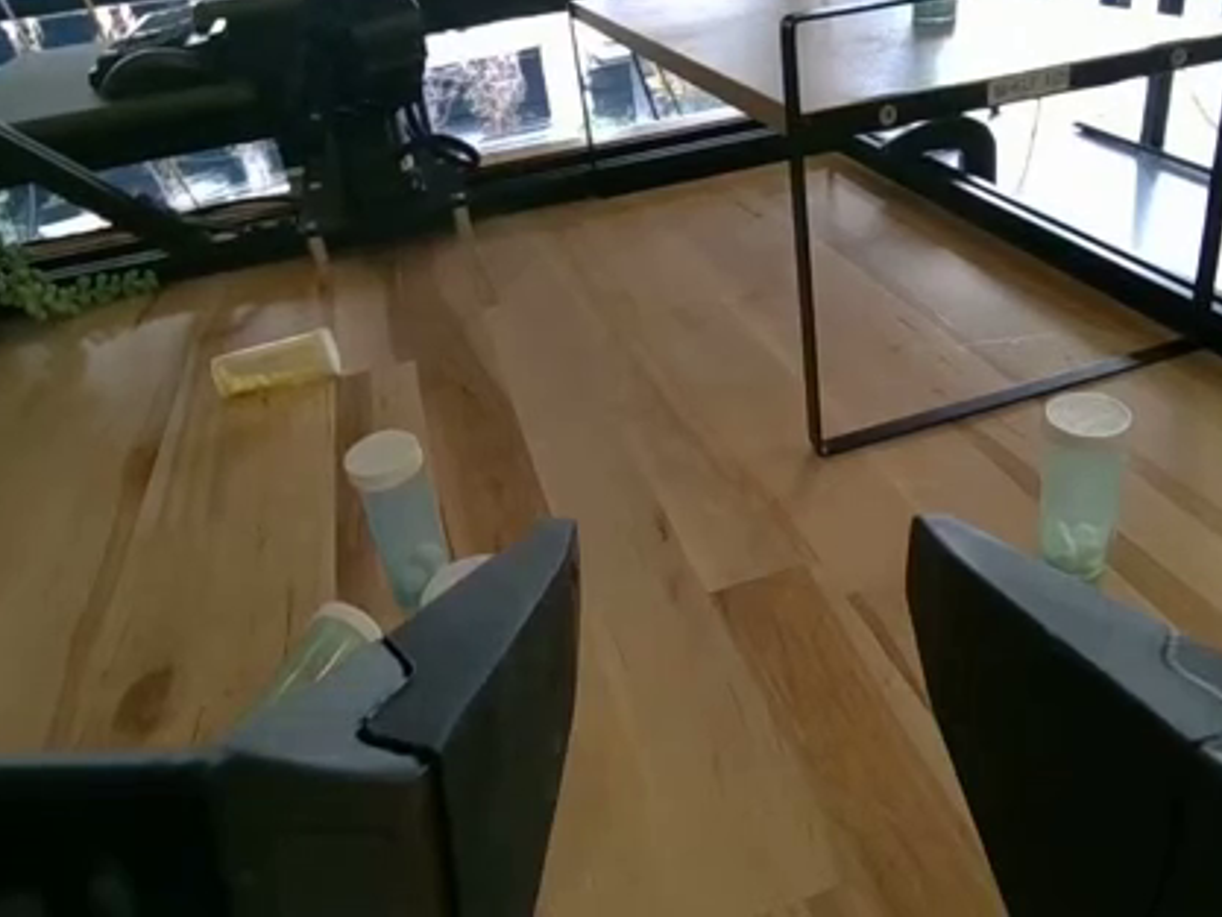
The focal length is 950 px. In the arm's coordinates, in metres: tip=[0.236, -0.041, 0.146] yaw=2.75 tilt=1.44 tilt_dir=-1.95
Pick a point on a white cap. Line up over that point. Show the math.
White cap: pixel (388, 458)
Going straight down, the gripper lands: below the image
Error right in the image ≈ -0.121 m
Error up in the image ≈ 0.193 m
Image right, in the arm's axes = (cos(yaw), sin(yaw)) = (cos(2.75), sin(2.75)) = (-0.924, 0.382)
Image up, in the arm's axes = (-sin(yaw), cos(yaw)) = (-0.382, -0.924)
Move = error right × image right + error up × image up = -0.121 × (-0.924, 0.382) + 0.193 × (-0.382, -0.924) = (0.038, -0.225) m
New position = tip + move = (0.236, -0.041) + (0.038, -0.225) = (0.274, -0.266) m
Distance to move = √(0.038² + (-0.225)²) = 0.228 m
Lined up before the move (within 0.02 m)? 0.228 ≥ 0.02, so no
